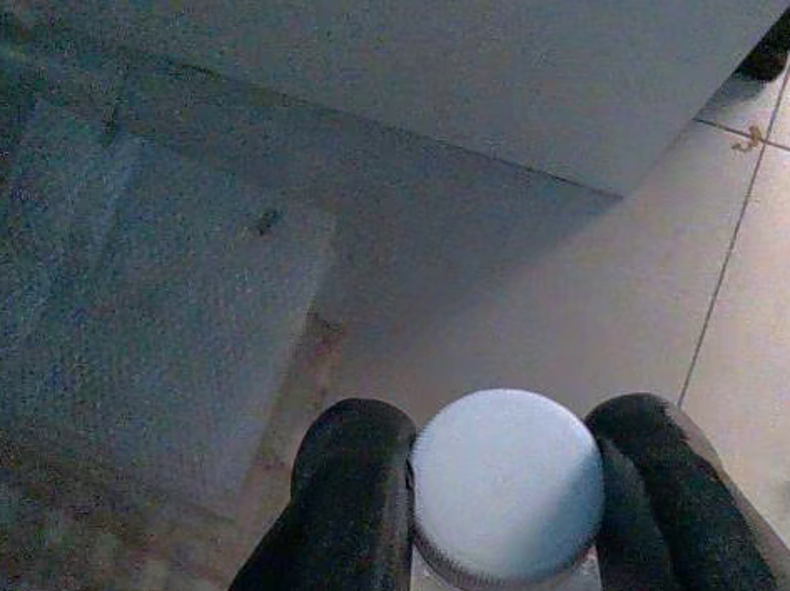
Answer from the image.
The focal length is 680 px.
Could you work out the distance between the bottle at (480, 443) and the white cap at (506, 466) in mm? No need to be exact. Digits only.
5
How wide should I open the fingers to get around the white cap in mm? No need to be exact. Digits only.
24
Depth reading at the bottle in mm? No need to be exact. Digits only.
90
